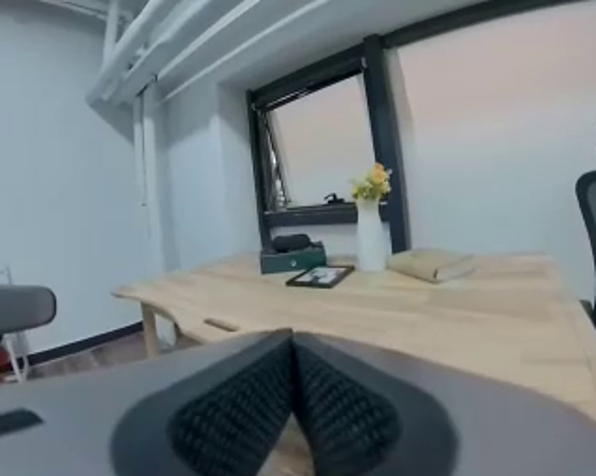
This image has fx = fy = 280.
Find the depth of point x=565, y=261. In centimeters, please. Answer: 94.7 cm.
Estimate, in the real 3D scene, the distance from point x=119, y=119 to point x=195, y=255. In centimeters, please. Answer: 136.9 cm.
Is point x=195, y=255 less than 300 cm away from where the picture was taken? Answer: Yes.
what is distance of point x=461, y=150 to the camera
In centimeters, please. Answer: 113.8 cm.
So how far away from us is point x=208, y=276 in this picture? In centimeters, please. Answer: 108.7 cm.
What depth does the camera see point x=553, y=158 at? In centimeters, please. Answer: 90.3 cm.
